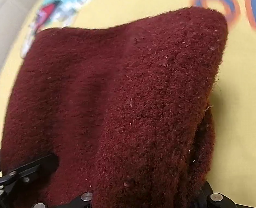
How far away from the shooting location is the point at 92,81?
0.505 feet

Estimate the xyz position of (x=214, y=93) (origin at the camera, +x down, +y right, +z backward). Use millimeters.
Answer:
(-12, 85, -149)

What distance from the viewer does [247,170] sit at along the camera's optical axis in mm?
110

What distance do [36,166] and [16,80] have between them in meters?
0.10

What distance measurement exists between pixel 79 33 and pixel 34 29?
462 mm

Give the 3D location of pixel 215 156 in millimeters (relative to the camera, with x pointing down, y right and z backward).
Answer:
(46, 76, -127)

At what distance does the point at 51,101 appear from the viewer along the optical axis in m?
0.15

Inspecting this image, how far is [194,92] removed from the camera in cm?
7.4

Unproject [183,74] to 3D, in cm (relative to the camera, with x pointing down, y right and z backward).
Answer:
(-1.5, 2.7, -7.8)

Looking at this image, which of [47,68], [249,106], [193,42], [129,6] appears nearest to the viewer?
[193,42]

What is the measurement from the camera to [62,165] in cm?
13.7

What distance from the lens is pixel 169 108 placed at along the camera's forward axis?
0.07m

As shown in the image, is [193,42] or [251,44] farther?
[251,44]

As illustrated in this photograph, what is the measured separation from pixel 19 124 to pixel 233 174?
206 mm

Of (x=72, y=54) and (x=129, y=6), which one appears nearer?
(x=72, y=54)

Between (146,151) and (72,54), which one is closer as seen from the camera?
(146,151)

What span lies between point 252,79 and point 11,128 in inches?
9.70

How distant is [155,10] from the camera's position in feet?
0.77

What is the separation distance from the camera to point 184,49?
8.4cm

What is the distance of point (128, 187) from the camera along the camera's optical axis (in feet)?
0.22

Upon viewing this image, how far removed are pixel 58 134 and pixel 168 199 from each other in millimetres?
119

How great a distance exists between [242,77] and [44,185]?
22.5 centimetres

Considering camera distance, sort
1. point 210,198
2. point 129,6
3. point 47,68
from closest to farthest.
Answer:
point 210,198 → point 47,68 → point 129,6
